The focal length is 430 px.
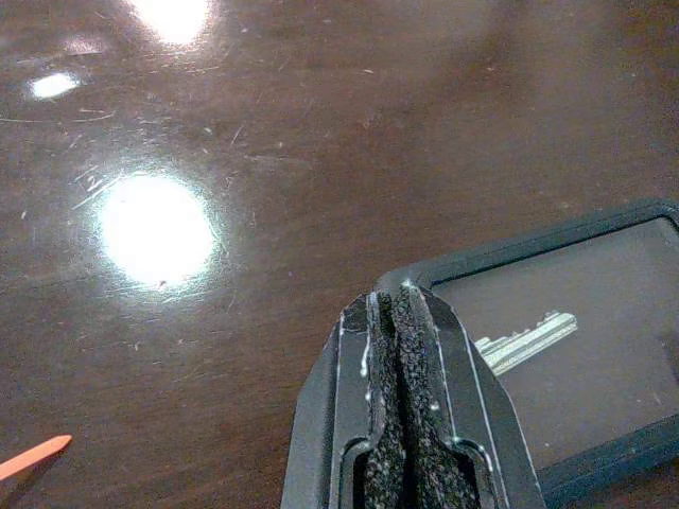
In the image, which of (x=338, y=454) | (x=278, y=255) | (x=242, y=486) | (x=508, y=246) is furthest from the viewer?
(x=508, y=246)

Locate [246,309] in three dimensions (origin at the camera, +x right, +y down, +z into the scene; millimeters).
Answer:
(-25, 14, 110)

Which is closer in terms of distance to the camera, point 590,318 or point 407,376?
point 407,376

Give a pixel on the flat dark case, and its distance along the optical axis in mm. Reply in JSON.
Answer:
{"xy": [552, 350], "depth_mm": 121}

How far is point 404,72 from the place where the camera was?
0.490 ft

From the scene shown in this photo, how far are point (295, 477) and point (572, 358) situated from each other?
9.3 cm

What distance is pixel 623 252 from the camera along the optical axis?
0.435 ft

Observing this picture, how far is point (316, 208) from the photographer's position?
12.5cm

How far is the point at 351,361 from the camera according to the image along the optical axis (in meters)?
0.076

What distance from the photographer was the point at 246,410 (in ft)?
0.329

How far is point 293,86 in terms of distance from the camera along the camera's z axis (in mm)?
142

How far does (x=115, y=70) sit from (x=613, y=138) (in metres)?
0.168

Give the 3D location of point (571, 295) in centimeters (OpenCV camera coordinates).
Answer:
(7.0, 1.2, 13.0)

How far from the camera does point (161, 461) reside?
0.310 feet

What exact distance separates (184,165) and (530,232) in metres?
0.112

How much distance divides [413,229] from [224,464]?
77mm

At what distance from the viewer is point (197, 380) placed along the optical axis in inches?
4.03

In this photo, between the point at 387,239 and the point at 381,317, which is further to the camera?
the point at 387,239
